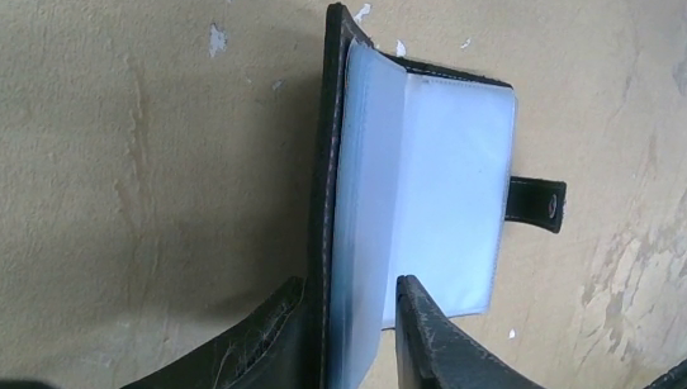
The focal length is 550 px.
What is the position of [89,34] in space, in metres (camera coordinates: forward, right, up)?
(0.136, -0.061, 0.039)

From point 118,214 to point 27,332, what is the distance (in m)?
0.035

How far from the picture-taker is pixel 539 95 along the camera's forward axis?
257mm

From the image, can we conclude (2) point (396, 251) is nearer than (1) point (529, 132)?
Yes

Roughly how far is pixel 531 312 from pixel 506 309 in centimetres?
2.5

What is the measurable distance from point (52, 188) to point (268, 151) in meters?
0.060

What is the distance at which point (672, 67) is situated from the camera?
1.144 ft

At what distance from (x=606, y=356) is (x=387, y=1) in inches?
11.86

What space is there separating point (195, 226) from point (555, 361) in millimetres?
249

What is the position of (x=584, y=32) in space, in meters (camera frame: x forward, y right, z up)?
(0.273, 0.125, 0.084)

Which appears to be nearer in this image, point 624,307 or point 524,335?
point 524,335

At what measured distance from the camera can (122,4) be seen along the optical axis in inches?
5.47

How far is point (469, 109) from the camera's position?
0.200 metres

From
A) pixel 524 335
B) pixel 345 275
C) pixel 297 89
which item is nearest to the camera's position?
pixel 345 275

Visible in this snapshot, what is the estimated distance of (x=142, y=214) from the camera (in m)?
0.151

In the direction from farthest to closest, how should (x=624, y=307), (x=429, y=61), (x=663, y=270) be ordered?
(x=663, y=270) → (x=624, y=307) → (x=429, y=61)

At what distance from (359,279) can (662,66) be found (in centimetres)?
30.3

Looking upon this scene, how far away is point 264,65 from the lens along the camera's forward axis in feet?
0.543

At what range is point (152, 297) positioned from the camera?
0.157 meters

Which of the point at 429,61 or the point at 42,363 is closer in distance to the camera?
the point at 42,363

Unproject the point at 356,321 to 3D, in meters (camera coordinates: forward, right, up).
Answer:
(0.141, 0.004, -0.033)

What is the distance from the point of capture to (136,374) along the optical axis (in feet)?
0.518

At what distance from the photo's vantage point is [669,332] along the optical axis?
17.18 inches
